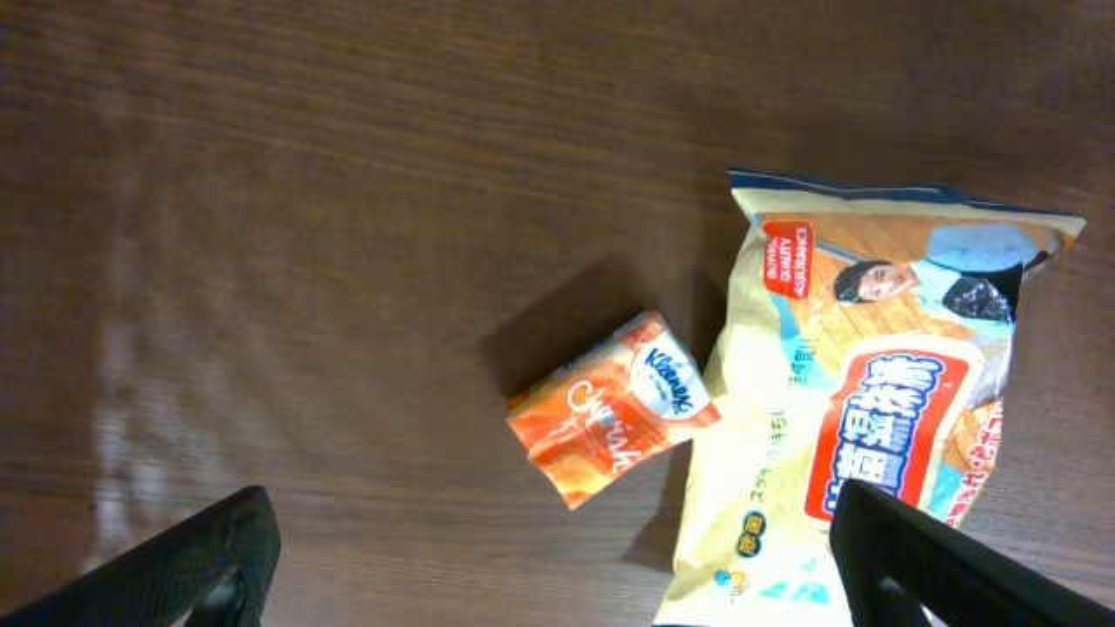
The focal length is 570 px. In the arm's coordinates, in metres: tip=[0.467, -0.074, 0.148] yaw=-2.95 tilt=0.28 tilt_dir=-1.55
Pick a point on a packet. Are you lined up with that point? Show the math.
Packet: pixel (861, 359)
Where the gripper would land: (539, 328)
Error right in the picture ≈ 0.124 m
Error up in the picture ≈ -0.005 m
Picture right, in the arm's axes = (cos(yaw), sin(yaw)) = (cos(-2.95), sin(-2.95)) = (-0.982, -0.190)
Picture up, in the arm's axes = (-sin(yaw), cos(yaw)) = (0.190, -0.982)
Move = error right × picture right + error up × picture up = 0.124 × (-0.982, -0.190) + (-0.005) × (0.190, -0.982) = (-0.123, -0.019) m
New position = tip + move = (0.467, -0.074) + (-0.123, -0.019) = (0.344, -0.093) m
Length of the move = √((-0.123)² + (-0.019)²) = 0.124 m
Lined up (within 0.02 m)? 0.124 ≥ 0.02, so no
